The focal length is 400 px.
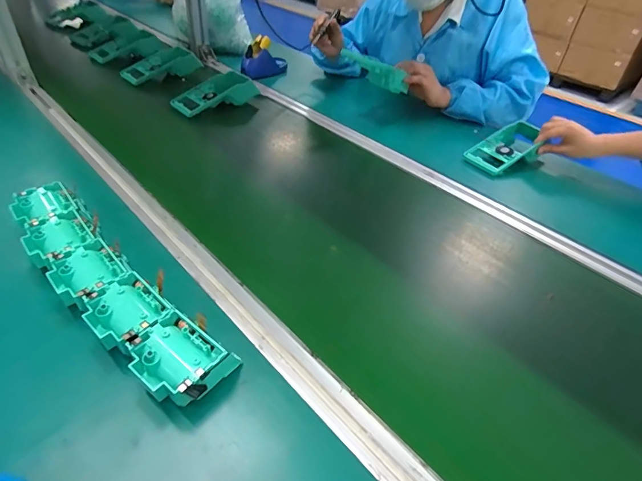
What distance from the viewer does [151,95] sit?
3.420 feet

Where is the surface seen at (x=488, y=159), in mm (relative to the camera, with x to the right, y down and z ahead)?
(331, -160, 788)

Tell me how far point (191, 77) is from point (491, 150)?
74.2 centimetres

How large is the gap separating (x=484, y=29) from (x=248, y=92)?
0.560m

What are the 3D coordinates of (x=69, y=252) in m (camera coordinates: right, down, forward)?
(-0.278, 0.014, 0.442)

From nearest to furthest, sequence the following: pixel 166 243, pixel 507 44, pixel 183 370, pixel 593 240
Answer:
pixel 183 370
pixel 166 243
pixel 593 240
pixel 507 44

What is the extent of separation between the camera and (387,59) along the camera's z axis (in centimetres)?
108.0

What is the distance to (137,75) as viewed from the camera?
3.153 ft

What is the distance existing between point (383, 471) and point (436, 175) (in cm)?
54.2

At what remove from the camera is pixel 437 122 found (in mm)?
975

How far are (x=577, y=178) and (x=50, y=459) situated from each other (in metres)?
0.907

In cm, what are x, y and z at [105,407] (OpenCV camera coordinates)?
(-19.3, 14.9, 35.7)

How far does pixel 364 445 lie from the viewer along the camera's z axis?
13.54 inches

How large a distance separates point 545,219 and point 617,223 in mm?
126

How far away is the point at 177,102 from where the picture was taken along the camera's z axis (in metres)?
0.850

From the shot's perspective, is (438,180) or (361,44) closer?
(438,180)

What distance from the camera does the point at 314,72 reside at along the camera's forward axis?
120.7cm

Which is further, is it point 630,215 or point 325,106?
point 325,106

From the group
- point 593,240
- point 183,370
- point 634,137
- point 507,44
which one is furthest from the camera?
point 507,44

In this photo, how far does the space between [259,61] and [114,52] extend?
1.328ft

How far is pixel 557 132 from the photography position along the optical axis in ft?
2.479

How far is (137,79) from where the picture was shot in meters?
0.951

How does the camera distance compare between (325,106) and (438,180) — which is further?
(325,106)
